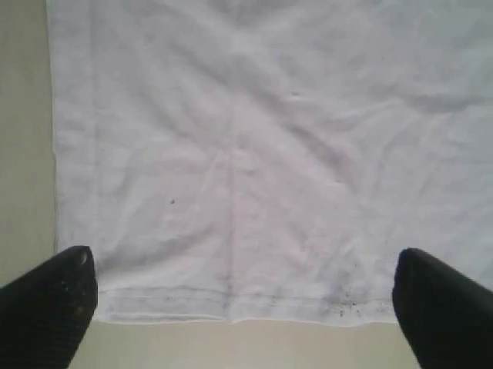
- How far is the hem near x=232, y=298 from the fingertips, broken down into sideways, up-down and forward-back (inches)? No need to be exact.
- left by 0 inches; down by 5 inches; forward by 6 inches
